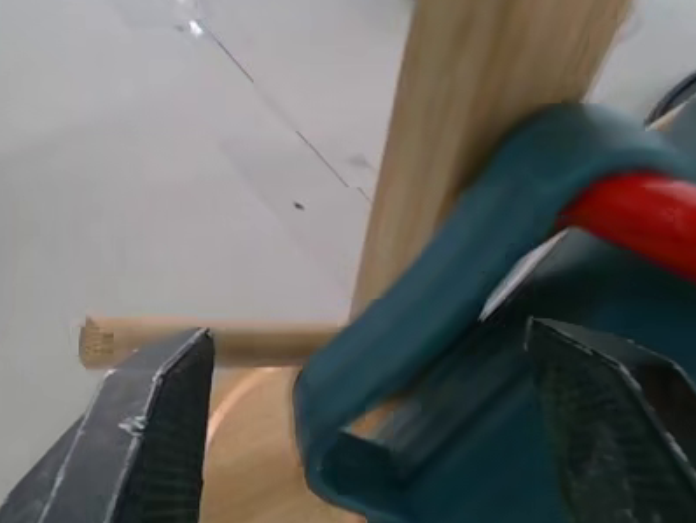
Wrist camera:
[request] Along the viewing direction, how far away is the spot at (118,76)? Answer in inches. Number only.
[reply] 13.9
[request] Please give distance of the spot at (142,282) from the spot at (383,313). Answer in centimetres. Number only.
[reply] 19.0
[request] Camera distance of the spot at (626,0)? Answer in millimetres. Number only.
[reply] 111
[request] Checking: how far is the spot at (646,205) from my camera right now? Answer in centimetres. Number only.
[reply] 8.5
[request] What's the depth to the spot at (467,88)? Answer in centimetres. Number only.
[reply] 10.4
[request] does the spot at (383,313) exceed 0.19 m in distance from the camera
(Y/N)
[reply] N
